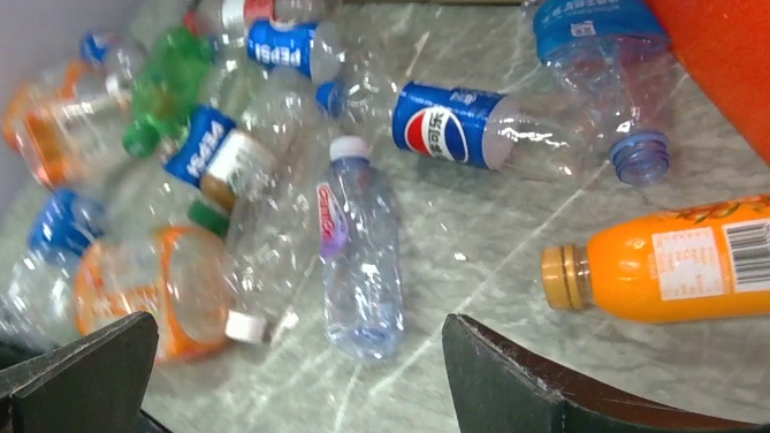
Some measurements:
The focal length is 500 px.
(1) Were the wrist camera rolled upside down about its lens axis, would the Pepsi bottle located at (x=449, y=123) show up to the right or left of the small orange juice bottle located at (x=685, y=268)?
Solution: right
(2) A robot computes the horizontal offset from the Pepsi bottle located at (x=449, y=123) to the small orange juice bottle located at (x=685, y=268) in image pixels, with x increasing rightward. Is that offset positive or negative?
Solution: positive
